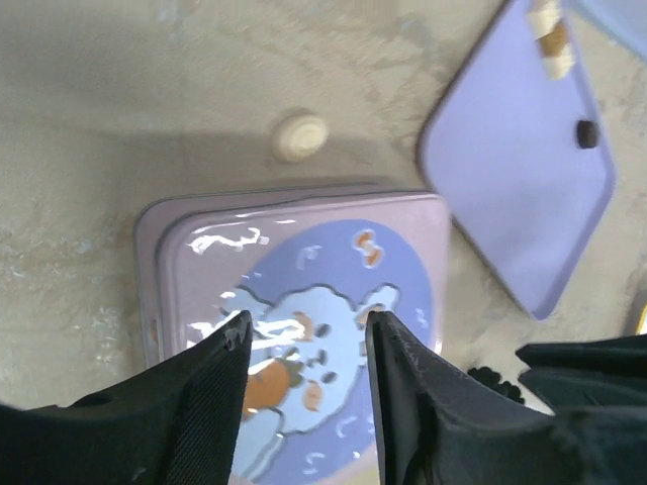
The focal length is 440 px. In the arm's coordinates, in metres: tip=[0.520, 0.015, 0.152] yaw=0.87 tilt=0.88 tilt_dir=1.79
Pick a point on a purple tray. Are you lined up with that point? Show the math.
Purple tray: at (524, 186)
Where the gripper would land if lowered straight down: (236, 278)
Gap right in the picture ≈ 0.329 m
Gap up in the picture ≈ 0.037 m
Picture right, in the arm's axes = (cos(yaw), sin(yaw)) = (cos(0.87), sin(0.87)) = (0.645, 0.764)
Picture up, in the arm's axes = (-sin(yaw), cos(yaw)) = (-0.764, 0.645)
Move = gap right × picture right + gap up × picture up = 0.329 × (0.645, 0.764) + 0.037 × (-0.764, 0.645) = (0.184, 0.275) m
Goal = tip + move = (0.520, 0.015) + (0.184, 0.275) = (0.704, 0.290) m
Length of the move = √(0.184² + 0.275²) = 0.331 m
Lined up (within 0.02 m)? 0.331 ≥ 0.02, so no
